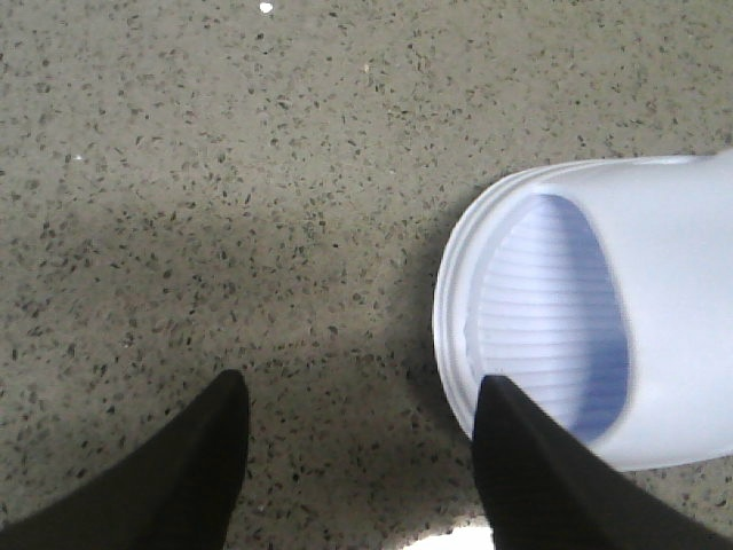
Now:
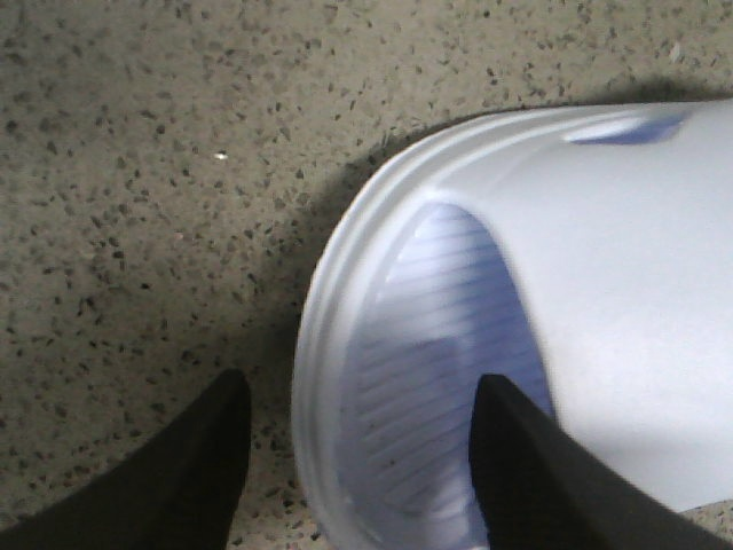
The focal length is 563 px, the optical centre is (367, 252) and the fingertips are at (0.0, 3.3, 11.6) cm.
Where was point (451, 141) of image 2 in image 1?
[549, 168]
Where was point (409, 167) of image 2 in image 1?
[520, 177]
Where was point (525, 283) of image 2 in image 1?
[607, 242]
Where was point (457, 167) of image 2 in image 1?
[555, 175]
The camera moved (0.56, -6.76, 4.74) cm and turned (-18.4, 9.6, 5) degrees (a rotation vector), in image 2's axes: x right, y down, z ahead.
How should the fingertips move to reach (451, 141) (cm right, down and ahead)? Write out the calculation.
Match in image 1: (549, 168)
Lens distortion: small
With the camera's turn undone = (549, 168) rotated by (18.4, -9.6, -5) degrees = (446, -39)
Disparity in y = -39 - 141 = -180 px
Pixels from centre = -39 - 252 = -291 px
Depth = (focal length * move down - pixels from centre * move ahead) / disparity = (563 * (-6.76) - (-291) * 4.74) / (-180) = (-3805.88 - (-1379.34)) / (-180) = -2426.54 / (-180) = 13.5 cm
Right of the camera = (x - centre x) * depth / focal length = (451 - 367) * 13.5 / 563 = 2.0 cm
Down from the camera = (y - centre y) * depth / focal length = (141 - 252) * 13.5 / 563 = -2.7 cm
Offset = (right, down, depth) - fingertips = (2.0, -2.7, 13.5) - (0.0, 3.3, 11.6) = (2.0, -6.0, 1.9) cm
Is that point where the fingertips would close? no
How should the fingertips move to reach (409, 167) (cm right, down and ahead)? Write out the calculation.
Match in image 1: (520, 177)
Lens distortion: small
With the camera's turn undone = (520, 177) rotated by (18.4, -9.6, -5) degrees = (416, -27)
Disparity in y = -27 - 167 = -194 px
Pixels from centre = -27 - 252 = -279 px
Depth = (focal length * move down - pixels from centre * move ahead) / disparity = (563 * (-6.76) - (-279) * 4.74) / (-194) = (-3805.88 - (-1322.46)) / (-194) = -2483.42 / (-194) = 12.8 cm
Right of the camera = (x - centre x) * depth / focal length = (409 - 367) * 12.8 / 563 = 1.0 cm
Down from the camera = (y - centre y) * depth / focal length = (167 - 252) * 12.8 / 563 = -1.9 cm
Offset = (right, down, depth) - fingertips = (1.0, -1.9, 12.8) - (0.0, 3.3, 11.6) = (1.0, -5.2, 1.2) cm
Is that point where the fingertips would close? no
